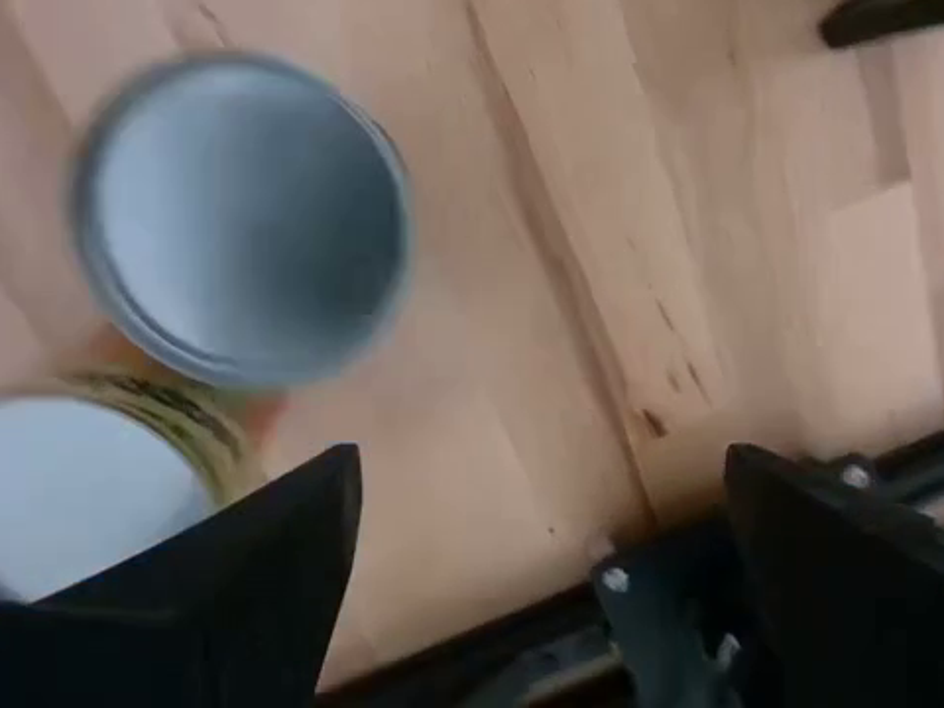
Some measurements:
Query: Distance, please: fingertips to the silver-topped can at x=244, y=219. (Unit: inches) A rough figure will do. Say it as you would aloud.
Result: three inches
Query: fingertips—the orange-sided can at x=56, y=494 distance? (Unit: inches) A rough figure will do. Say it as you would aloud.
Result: four inches
